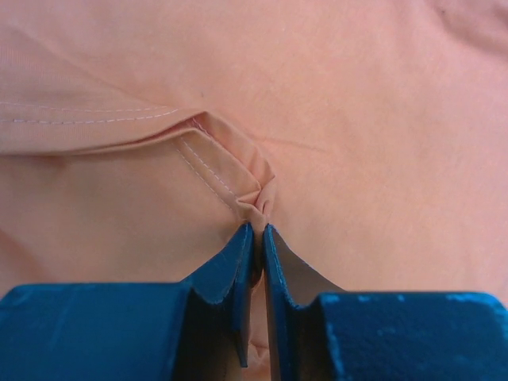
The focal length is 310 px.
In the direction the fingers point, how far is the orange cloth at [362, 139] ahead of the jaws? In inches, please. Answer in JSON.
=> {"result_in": 1.7}
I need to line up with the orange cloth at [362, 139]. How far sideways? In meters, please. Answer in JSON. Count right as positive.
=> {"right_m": 0.054}
